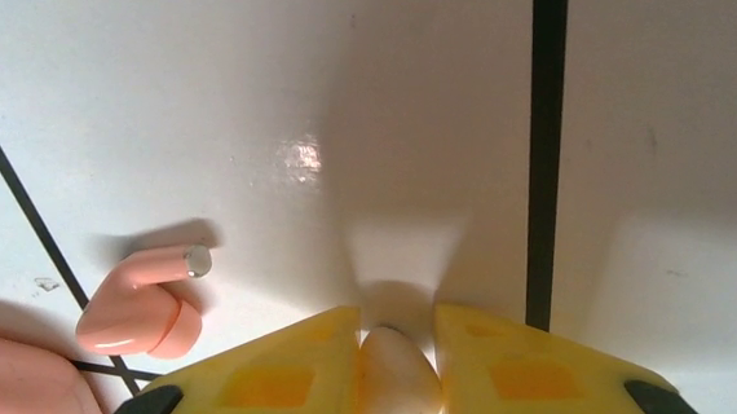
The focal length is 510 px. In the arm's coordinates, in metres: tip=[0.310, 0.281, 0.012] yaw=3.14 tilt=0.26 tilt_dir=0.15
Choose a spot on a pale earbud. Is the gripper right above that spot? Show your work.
Pale earbud: at (395, 390)
Going straight down, the gripper lands at: (398, 331)
Offset right in the picture ≈ 0.001 m
Offset up in the picture ≈ -0.002 m
Picture right, in the arm's axes = (cos(yaw), sin(yaw)) = (cos(3.14), sin(3.14)) = (-1.000, 0.002)
Picture up, in the arm's axes = (-sin(yaw), cos(yaw)) = (-0.002, -1.000)
Move = offset right · picture right + offset up · picture up = 0.001 · (-1.000, 0.002) + (-0.002) · (-0.002, -1.000) = (-0.001, 0.002) m
New position = tip + move = (0.310, 0.281) + (-0.001, 0.002) = (0.309, 0.283) m
Length of the move = √((-0.001)² + 0.002²) = 0.002 m
Lined up (within 0.02 m)? 0.002 < 0.02, so yes
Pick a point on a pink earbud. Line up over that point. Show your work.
Pink earbud: at (144, 299)
Going straight down, the gripper lands at: (398, 331)
Offset right in the picture ≈ -0.049 m
Offset up in the picture ≈ 0.003 m
Picture right, in the arm's axes = (cos(yaw), sin(yaw)) = (cos(3.14), sin(3.14)) = (-1.000, 0.002)
Picture up, in the arm's axes = (-sin(yaw), cos(yaw)) = (-0.002, -1.000)
Move = offset right · picture right + offset up · picture up = -0.049 · (-1.000, 0.002) + 0.003 · (-0.002, -1.000) = (0.049, -0.003) m
New position = tip + move = (0.310, 0.281) + (0.049, -0.003) = (0.359, 0.278) m
Length of the move = √(0.049² + (-0.003)²) = 0.049 m
Lined up before moving (within 0.02 m)? 0.049 ≥ 0.02, so no
